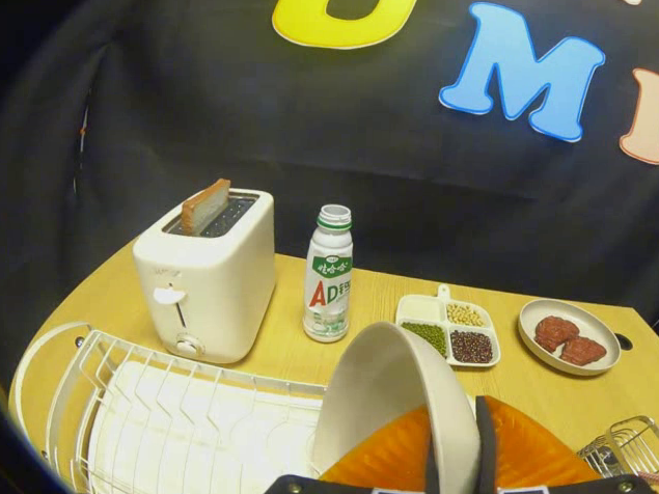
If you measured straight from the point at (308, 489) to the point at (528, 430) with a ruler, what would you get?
Roughly 7.8 centimeters.
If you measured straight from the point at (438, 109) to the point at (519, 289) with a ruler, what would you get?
Roughly 50.9 centimeters.
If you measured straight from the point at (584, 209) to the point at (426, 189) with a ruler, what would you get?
Roughly 38.0 centimeters.
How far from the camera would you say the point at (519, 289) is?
Its depth is about 70.5 centimeters.
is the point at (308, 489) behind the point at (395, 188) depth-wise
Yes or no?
No
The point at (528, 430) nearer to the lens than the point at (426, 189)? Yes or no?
Yes
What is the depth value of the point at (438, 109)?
The point at (438, 109) sits about 57.8 centimeters away.
